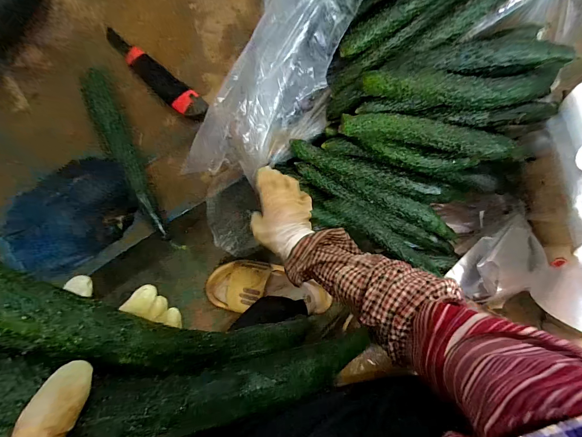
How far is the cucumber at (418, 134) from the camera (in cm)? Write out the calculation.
Edge pixels: (341, 119), (519, 150)
Real size across the line of sight ≈ 25.1 cm
Size in pixels = sqrt((519 - 341)^2 + (150 - 119)^2) = 181 px
Focal length ≈ 290 px
Distance from the camera = focal length * real size / size in pixels = 290 * 25.1 / 181 = 40.2 cm
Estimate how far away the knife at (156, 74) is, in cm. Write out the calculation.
Edge pixels: (106, 37), (205, 115)
Real size across the line of sight ≈ 18.7 cm
Size in pixels = sqrt((205 - 106)^2 + (115 - 37)^2) = 126 px
Distance from the camera = focal length * real size / size in pixels = 290 * 18.7 / 126 = 43.0 cm
